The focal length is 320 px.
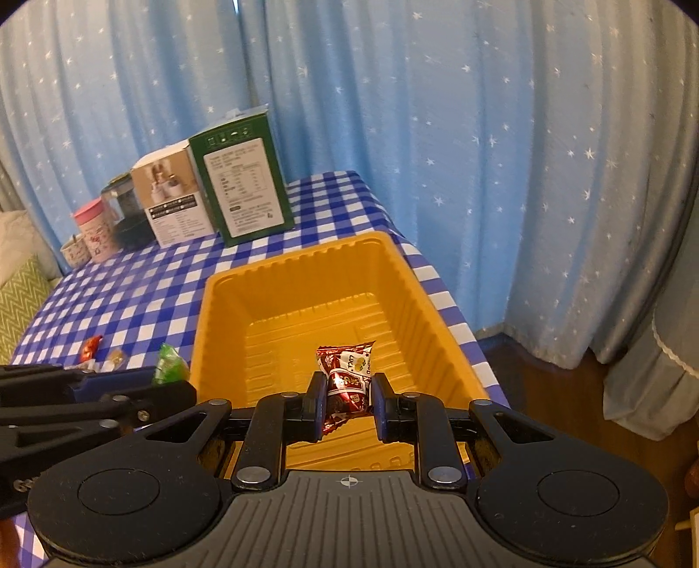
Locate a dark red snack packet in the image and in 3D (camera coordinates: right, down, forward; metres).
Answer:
[347,380], at (0.000, 0.034, 0.140)

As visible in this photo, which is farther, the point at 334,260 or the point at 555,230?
the point at 555,230

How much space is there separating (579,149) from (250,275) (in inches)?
31.73

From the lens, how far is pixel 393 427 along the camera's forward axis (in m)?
0.092

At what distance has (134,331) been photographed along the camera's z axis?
40.6 cm

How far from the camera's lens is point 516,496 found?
0.047 m

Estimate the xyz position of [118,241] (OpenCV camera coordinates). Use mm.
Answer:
(-529, -140, 608)

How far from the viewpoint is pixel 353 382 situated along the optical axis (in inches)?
5.49

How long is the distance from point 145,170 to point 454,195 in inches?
28.54

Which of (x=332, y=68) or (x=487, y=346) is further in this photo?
(x=487, y=346)

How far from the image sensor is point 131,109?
661 mm

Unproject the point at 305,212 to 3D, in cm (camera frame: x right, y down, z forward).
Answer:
(-7.9, -16.7, 58.7)

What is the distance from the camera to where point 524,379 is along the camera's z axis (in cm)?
106.6

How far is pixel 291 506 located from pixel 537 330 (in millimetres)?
1203

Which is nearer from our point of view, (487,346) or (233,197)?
(233,197)

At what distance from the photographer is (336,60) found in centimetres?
60.8

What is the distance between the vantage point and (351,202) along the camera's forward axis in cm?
58.9

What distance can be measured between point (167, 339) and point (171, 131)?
0.681m

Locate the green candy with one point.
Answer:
(171, 365)
